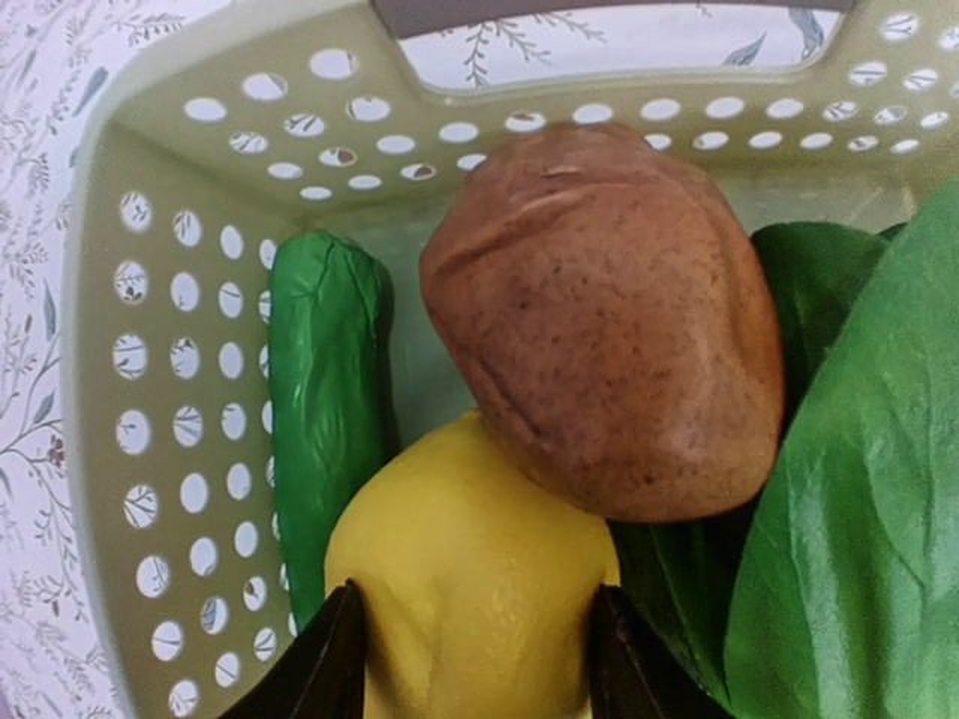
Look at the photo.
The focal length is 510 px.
how much further does the gripper need to advance to be level with the dark green vegetable at (327, 348)
I need it in centimeters. Number only.
Answer: 4.6
teleop check: sideways distance from claw to the dark green vegetable at (327, 348)? I need it in centimeters.
Answer: 3.6 left
Please tell me how far I should go up or down in the gripper's own frame to center on the food at (477, 569). I need it in centimeters.
Answer: 2.5 up
